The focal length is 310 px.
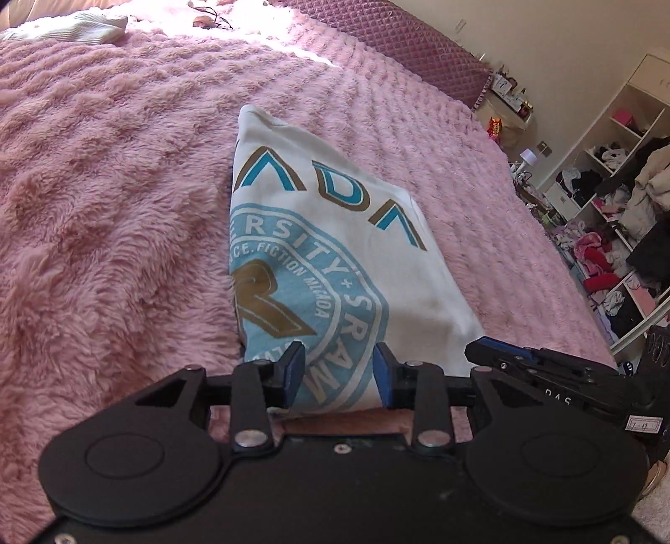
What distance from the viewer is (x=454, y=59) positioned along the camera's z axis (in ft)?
5.146

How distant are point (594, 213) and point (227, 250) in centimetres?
280.0

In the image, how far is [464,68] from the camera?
5.255ft

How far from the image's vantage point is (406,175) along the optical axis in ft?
1.792

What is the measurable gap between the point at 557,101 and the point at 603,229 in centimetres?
109.8

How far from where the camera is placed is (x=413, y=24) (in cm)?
144.2

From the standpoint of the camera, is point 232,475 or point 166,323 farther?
point 166,323

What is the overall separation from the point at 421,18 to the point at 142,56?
1.987 metres

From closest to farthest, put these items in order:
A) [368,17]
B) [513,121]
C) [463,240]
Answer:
1. [463,240]
2. [368,17]
3. [513,121]

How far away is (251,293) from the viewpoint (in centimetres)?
18.3

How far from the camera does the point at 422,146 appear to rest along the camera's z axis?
0.786 meters

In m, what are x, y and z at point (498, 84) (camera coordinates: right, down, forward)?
(1.071, -1.300, 1.693)

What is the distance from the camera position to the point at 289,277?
0.653 feet

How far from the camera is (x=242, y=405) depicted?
0.072 metres

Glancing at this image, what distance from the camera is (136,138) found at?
24.2 cm

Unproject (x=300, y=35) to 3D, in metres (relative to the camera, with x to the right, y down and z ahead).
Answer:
(-0.202, -1.091, 1.133)

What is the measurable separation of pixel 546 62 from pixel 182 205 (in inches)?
105.57

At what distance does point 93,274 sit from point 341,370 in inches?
6.51

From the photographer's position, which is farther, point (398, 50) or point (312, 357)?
point (398, 50)

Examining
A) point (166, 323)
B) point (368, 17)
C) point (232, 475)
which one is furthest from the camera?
point (368, 17)

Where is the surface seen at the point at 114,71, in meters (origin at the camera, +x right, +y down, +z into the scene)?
(-0.334, -0.291, 0.288)

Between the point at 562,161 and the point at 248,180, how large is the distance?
2.990m

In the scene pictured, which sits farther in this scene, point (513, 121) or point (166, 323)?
point (513, 121)
